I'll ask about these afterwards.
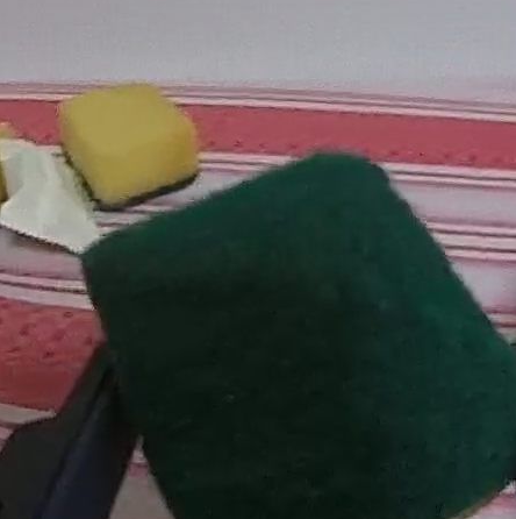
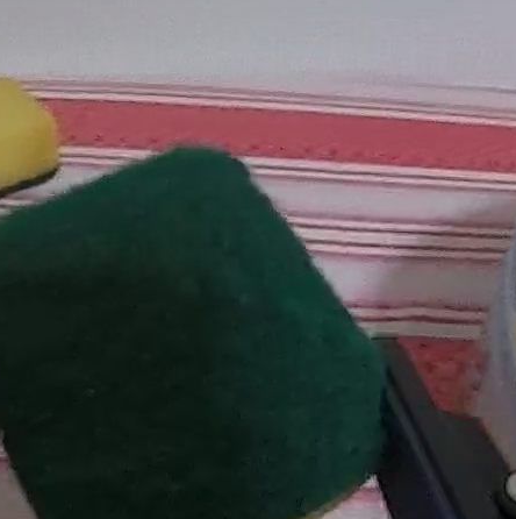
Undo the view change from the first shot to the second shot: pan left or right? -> Left
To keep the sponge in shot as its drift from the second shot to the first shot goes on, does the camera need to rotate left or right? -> Right
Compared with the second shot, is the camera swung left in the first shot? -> Yes
